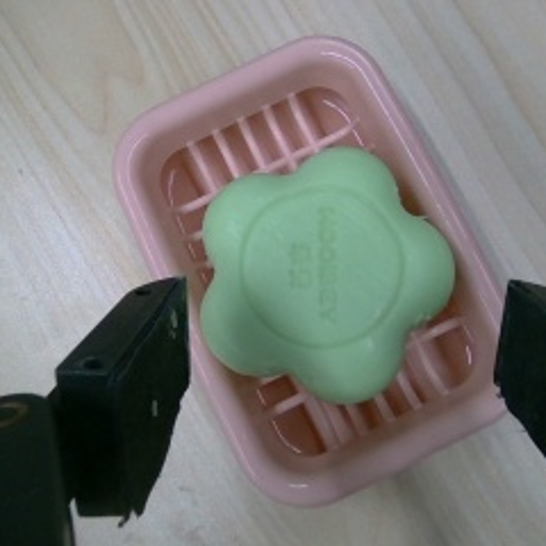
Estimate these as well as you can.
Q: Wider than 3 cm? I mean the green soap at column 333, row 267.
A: yep
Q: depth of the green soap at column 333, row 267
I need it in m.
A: 0.117 m.
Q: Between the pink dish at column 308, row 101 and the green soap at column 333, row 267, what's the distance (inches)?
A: About 2.5 in, straight-line.
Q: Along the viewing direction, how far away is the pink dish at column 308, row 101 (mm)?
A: Somewhere near 155 mm.
